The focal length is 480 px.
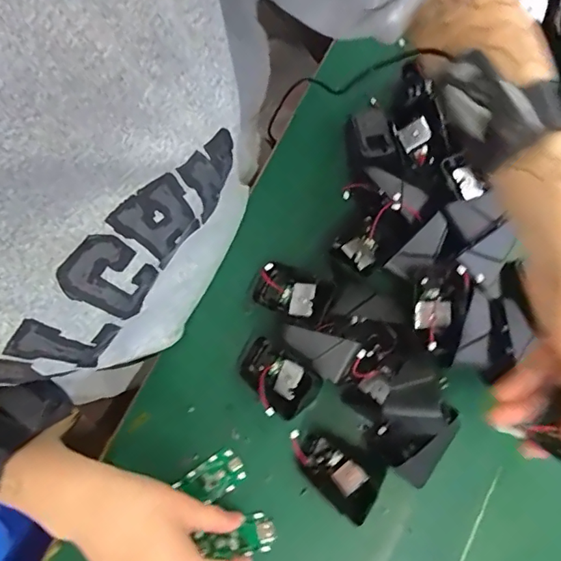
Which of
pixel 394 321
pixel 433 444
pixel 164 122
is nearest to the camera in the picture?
pixel 164 122

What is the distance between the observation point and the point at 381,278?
0.417 meters

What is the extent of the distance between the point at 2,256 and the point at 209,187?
0.416 ft

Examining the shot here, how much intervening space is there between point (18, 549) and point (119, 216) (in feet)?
1.414

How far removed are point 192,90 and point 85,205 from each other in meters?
0.084

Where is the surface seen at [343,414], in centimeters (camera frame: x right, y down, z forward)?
(5.4, 11.5, 41.4)

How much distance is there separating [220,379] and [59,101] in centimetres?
28.0

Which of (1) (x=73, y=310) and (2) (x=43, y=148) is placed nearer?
(2) (x=43, y=148)

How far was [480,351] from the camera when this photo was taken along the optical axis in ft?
1.254

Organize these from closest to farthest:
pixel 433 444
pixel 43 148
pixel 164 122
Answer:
pixel 43 148 < pixel 164 122 < pixel 433 444

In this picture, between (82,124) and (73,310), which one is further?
(73,310)

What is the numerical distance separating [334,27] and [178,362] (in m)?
0.300

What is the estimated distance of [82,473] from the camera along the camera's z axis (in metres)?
0.340

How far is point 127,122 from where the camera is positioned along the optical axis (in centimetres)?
23.9

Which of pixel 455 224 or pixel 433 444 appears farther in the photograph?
pixel 455 224

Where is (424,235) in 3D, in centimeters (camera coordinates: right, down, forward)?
(12.0, -3.8, 40.2)

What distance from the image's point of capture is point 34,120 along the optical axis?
0.201 m

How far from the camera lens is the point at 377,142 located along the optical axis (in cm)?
43.4

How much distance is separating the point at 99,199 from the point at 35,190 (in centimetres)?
3.7

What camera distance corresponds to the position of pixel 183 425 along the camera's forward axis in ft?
1.374

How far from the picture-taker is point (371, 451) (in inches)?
15.30

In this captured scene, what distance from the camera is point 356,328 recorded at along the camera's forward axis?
0.424 meters

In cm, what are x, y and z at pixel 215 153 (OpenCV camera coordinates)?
(-4.0, -7.8, 29.6)
